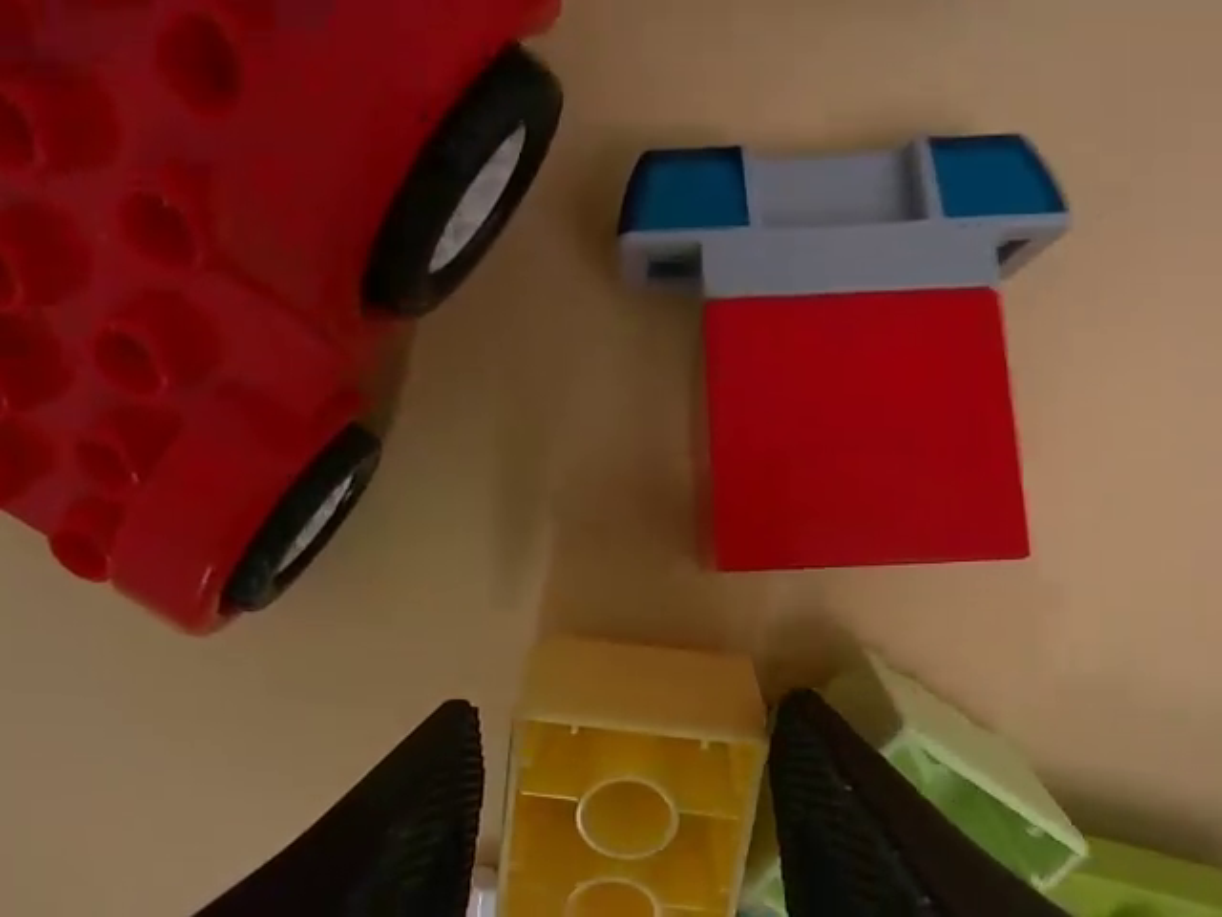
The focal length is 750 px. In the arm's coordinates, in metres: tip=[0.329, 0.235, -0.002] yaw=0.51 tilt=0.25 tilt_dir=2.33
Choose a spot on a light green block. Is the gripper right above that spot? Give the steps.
Light green block: pixel (965, 774)
Where the gripper would land: (631, 736)
Error right in the image ≈ 0.041 m
Error up in the image ≈ -0.002 m
Image right, in the arm's axes = (cos(yaw), sin(yaw)) = (cos(0.51), sin(0.51)) = (0.873, 0.488)
Image up, in the arm's axes = (-sin(yaw), cos(yaw)) = (-0.488, 0.873)
Move = error right × image right + error up × image up = 0.041 × (0.873, 0.488) + (-0.002) × (-0.488, 0.873) = (0.037, 0.018) m
Target = tip + move = (0.329, 0.235) + (0.037, 0.018) = (0.366, 0.253) m
Distance to move = √(0.037² + 0.018²) = 0.041 m
Lined up (within 0.02 m)? 0.041 ≥ 0.02, so no
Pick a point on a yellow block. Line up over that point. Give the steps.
Yellow block: pixel (631, 820)
Where the gripper would land: (631, 736)
Error right in the image ≈ 0.000 m
Error up in the image ≈ -0.013 m
Image right, in the arm's axes = (cos(yaw), sin(yaw)) = (cos(0.51), sin(0.51)) = (0.873, 0.488)
Image up, in the arm's axes = (-sin(yaw), cos(yaw)) = (-0.488, 0.873)
Move = error right × image right + error up × image up = 0.000 × (0.873, 0.488) + (-0.013) × (-0.488, 0.873) = (0.006, -0.011) m
Target = tip + move = (0.329, 0.235) + (0.006, -0.011) = (0.335, 0.224) m
Distance to move = √(0.006² + (-0.011)²) = 0.013 m
Lined up before moving (within 0.02 m)? 0.013 < 0.02, so yes
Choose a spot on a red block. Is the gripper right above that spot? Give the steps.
Red block: pixel (869, 430)
Where the gripper would land: (631, 736)
Error right in the image ≈ 0.026 m
Error up in the image ≈ 0.040 m
Image right, in the arm's axes = (cos(yaw), sin(yaw)) = (cos(0.51), sin(0.51)) = (0.873, 0.488)
Image up, in the arm's axes = (-sin(yaw), cos(yaw)) = (-0.488, 0.873)
Move = error right × image right + error up × image up = 0.026 × (0.873, 0.488) + 0.040 × (-0.488, 0.873) = (0.003, 0.048) m
Target = tip + move = (0.329, 0.235) + (0.003, 0.048) = (0.332, 0.283) m
Distance to move = √(0.003² + 0.048²) = 0.048 m
Lined up (within 0.02 m)? 0.048 ≥ 0.02, so no
